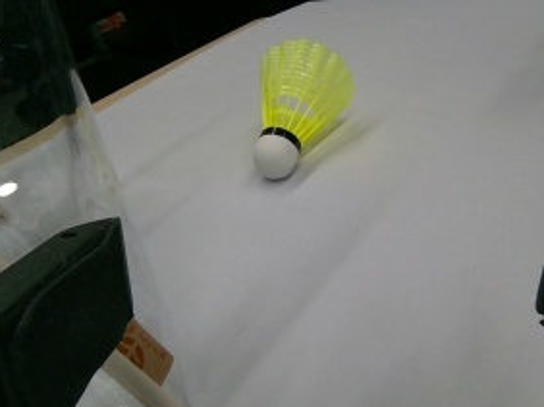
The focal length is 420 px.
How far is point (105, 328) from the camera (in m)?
0.080
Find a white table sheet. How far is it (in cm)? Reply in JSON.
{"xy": [348, 274], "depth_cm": 18.6}
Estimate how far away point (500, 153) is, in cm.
23.5
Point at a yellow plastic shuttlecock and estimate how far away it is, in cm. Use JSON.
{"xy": [309, 89], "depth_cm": 25.3}
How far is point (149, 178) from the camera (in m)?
0.282
